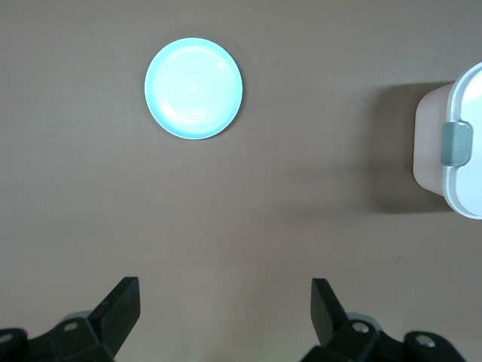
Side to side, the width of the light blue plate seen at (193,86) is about 18 cm.
